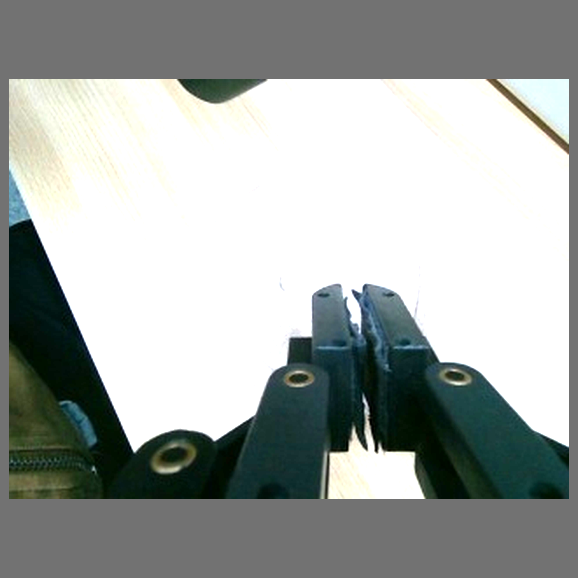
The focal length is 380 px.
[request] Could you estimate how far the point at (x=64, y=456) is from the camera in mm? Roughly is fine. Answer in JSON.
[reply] {"value_mm": 193}
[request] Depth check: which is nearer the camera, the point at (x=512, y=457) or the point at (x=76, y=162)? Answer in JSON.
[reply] {"value": "point at (x=512, y=457)"}
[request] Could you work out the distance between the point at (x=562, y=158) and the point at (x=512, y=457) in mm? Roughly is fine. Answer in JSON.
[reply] {"value_mm": 174}
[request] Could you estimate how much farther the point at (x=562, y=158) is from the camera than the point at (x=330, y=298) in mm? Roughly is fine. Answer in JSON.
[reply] {"value_mm": 80}
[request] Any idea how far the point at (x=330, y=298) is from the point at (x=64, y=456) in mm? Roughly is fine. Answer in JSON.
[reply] {"value_mm": 180}
